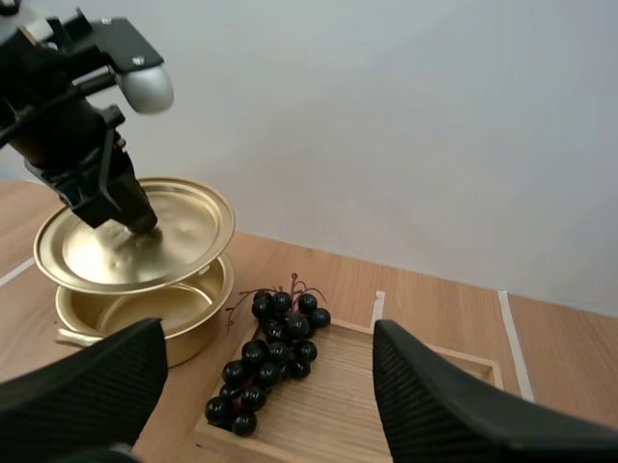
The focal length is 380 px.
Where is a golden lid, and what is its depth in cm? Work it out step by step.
Position in the image: (106, 259)
Edge pixels: (44, 272), (229, 205)
Size in pixels = sqrt((229 - 44)**2 + (272 - 205)**2) = 197 px
True size ~ 16.5 cm
Distance = focal length * true size / size in pixels = 380 * 16.5 / 197 = 31.8 cm
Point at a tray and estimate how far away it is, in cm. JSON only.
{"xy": [321, 419], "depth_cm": 33.3}
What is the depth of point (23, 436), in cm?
6.1
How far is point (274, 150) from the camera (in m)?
0.484
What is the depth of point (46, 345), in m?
0.378
